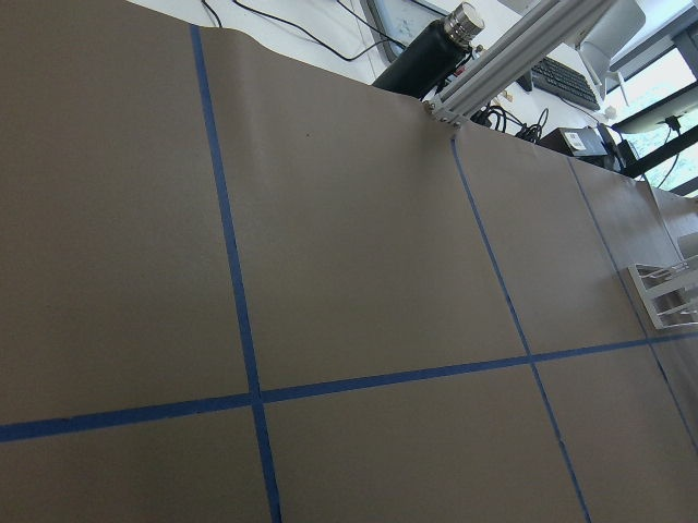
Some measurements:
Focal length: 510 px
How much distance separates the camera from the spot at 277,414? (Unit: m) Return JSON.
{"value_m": 0.409}

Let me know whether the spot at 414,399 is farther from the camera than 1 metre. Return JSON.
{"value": false}

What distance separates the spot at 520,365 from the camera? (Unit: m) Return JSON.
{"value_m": 0.639}

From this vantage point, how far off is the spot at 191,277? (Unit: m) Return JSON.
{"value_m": 0.414}

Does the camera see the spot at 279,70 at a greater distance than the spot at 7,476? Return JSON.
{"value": true}

